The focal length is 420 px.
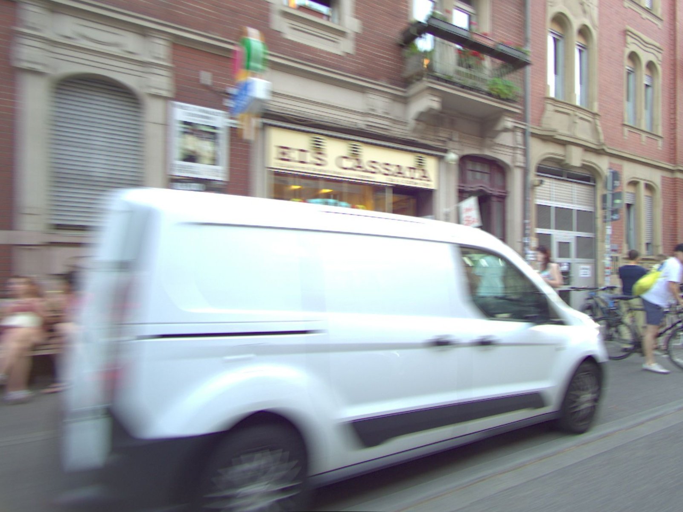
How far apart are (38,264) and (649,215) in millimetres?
15653

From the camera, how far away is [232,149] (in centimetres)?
630

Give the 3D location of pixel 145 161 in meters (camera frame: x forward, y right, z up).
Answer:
(5.66, -2.64, 1.23)

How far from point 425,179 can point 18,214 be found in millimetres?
6439

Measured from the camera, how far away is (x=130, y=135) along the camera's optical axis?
5.78 meters

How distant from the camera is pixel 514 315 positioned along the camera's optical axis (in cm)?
325

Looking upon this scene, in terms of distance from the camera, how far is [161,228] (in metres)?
2.00

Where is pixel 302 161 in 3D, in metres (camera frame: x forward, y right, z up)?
(6.88, -0.65, 1.49)

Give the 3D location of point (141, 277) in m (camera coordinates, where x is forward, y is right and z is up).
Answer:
(1.92, -0.92, -0.09)

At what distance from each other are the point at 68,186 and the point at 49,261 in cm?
96

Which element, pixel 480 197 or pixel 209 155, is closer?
pixel 209 155

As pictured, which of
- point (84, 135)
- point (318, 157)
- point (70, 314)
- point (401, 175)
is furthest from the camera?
point (401, 175)

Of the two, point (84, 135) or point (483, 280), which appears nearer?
point (483, 280)

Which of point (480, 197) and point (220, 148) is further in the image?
point (480, 197)

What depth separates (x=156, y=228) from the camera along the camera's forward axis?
1.95 m

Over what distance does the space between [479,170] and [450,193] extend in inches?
51.6

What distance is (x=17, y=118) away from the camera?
4959 millimetres

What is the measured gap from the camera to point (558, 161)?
35.5 ft

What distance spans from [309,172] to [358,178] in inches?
37.0

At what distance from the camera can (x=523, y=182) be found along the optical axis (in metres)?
9.69

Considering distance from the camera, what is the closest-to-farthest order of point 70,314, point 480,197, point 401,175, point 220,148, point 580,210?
point 70,314 → point 220,148 → point 401,175 → point 480,197 → point 580,210

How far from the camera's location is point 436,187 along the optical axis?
839cm

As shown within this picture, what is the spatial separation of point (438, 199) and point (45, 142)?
6.48 metres
